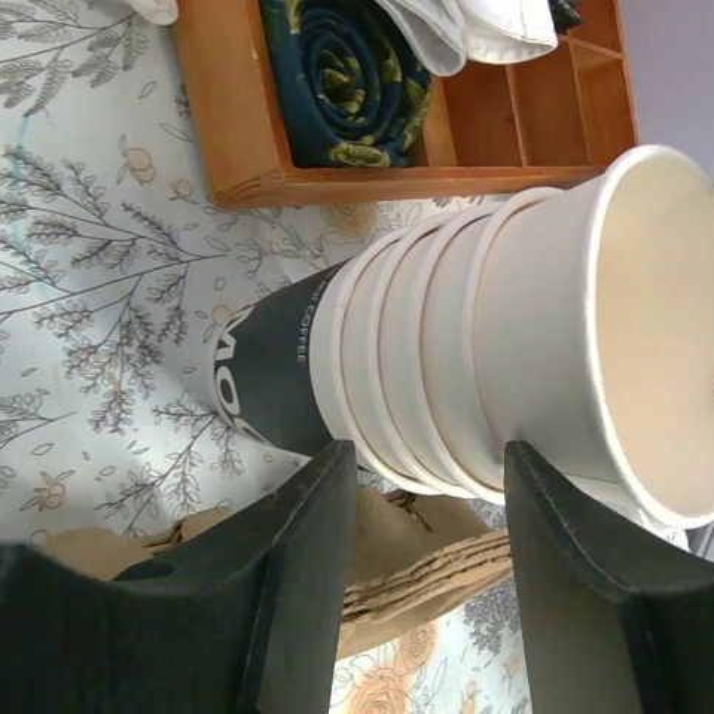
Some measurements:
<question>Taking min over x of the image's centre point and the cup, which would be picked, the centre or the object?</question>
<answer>the centre</answer>
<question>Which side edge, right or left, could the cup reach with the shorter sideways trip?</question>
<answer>right</answer>
